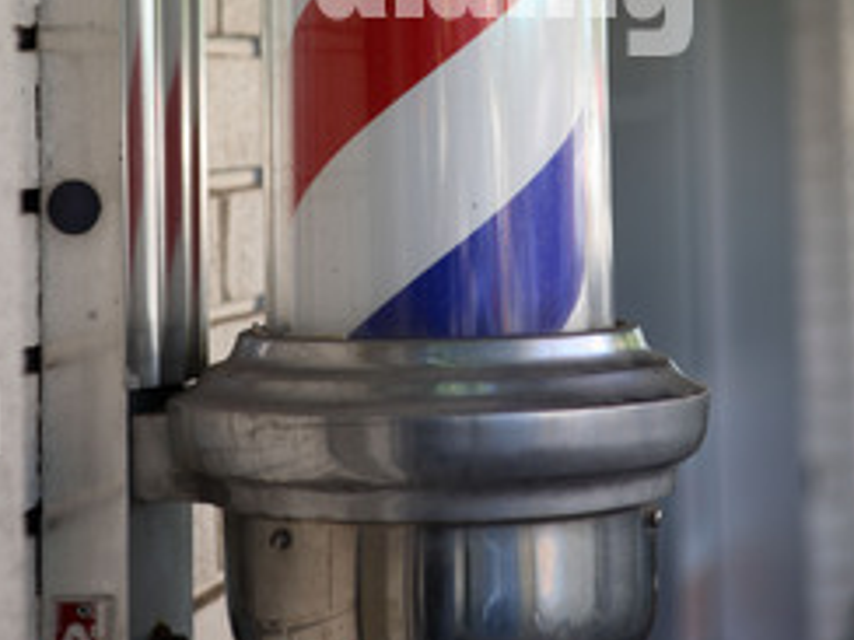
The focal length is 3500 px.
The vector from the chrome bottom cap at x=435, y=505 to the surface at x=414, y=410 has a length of 0.04 meters.
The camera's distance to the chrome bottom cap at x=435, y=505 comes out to 1.43 meters.
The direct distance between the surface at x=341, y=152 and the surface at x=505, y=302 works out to 0.09 meters.
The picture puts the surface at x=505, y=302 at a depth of 1.47 meters.
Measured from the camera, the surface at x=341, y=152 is 1.47 meters away.
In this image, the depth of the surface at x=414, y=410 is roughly 1.42 meters.
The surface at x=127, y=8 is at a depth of 1.52 meters.
